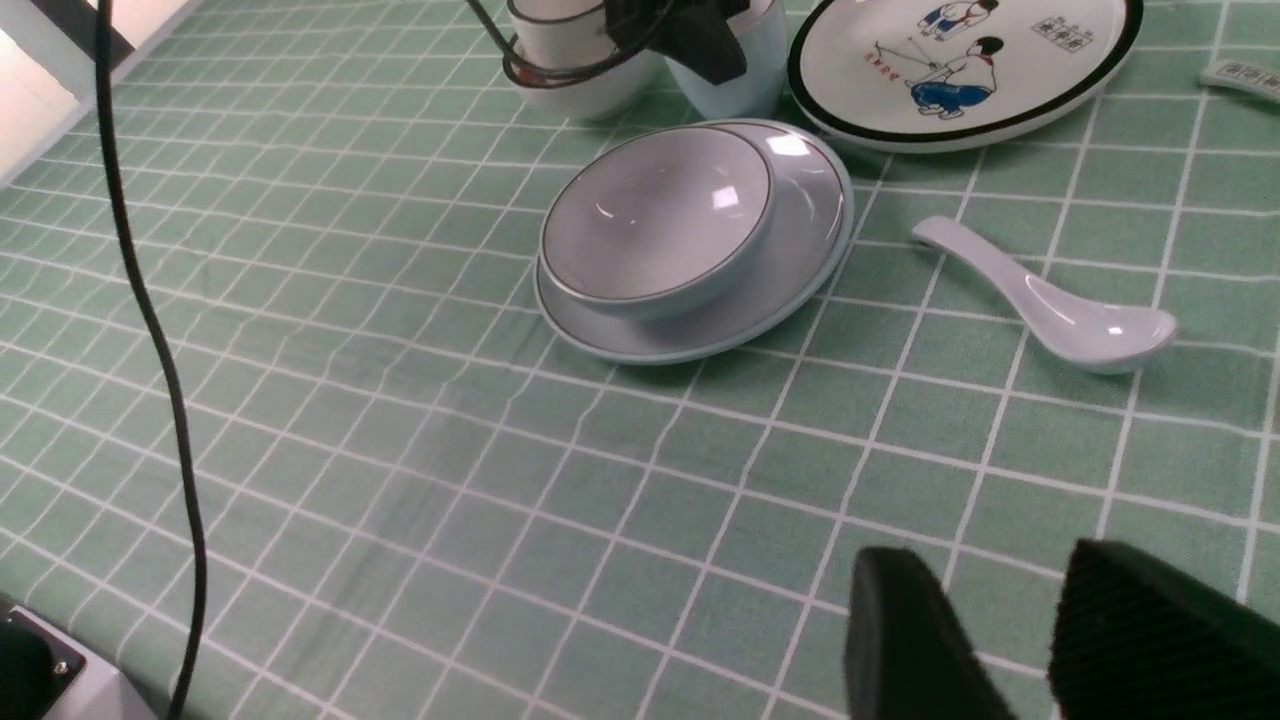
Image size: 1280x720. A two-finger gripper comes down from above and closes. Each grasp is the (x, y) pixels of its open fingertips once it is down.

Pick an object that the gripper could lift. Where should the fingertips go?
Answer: [[989, 331], [1056, 273]]

